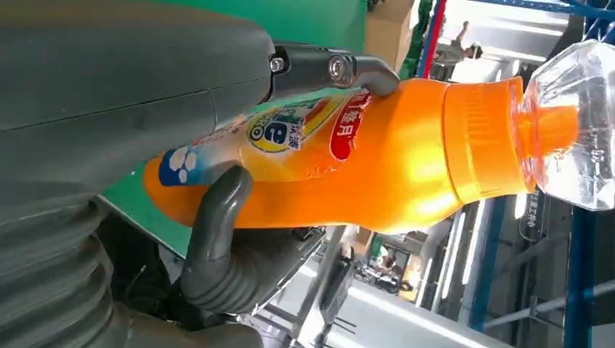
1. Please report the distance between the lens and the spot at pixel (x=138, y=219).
32.9 centimeters
